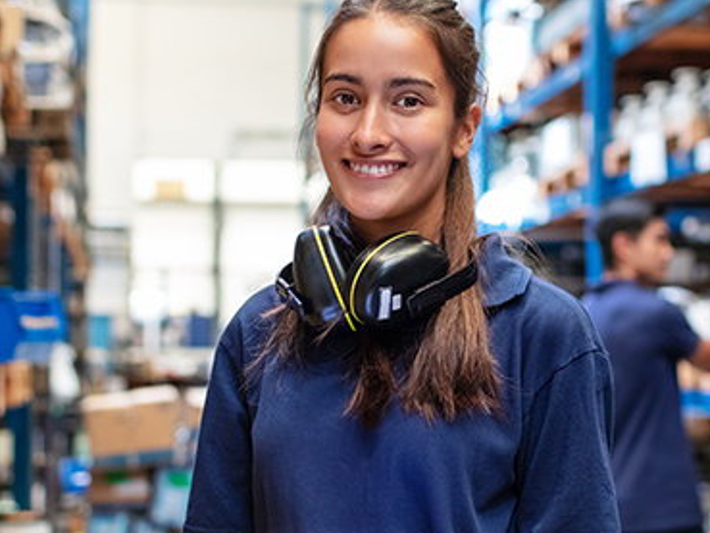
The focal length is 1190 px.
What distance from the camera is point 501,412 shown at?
140cm

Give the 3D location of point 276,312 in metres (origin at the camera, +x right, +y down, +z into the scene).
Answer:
(-0.10, 0.06, 1.56)

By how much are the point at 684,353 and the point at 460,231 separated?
266 cm

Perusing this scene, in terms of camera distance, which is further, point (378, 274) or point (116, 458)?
point (116, 458)

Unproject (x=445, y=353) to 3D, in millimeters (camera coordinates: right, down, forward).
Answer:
(107, 102, 1408)

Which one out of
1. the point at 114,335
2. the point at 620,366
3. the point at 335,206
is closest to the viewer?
the point at 335,206

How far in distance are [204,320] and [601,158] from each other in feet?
27.5

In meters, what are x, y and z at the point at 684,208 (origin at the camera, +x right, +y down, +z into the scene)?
(2.02, -0.36, 7.28)

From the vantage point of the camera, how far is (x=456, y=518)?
1.38 m

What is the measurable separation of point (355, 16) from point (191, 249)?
15377 mm

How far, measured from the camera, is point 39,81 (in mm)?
4609

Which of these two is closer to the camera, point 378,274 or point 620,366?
point 378,274

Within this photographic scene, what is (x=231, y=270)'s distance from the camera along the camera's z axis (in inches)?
658

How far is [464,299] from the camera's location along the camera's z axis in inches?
57.6

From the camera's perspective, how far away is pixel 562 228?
27.9ft

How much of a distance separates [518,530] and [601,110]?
520 cm

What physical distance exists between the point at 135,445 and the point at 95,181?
32.7 ft

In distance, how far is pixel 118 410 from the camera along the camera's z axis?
723 cm

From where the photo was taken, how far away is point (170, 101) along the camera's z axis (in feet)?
55.4

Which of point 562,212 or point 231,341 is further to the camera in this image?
point 562,212

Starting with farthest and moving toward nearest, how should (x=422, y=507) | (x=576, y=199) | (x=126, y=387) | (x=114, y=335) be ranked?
1. (x=114, y=335)
2. (x=126, y=387)
3. (x=576, y=199)
4. (x=422, y=507)

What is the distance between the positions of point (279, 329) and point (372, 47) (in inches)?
14.9

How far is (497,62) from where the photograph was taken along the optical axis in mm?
8529
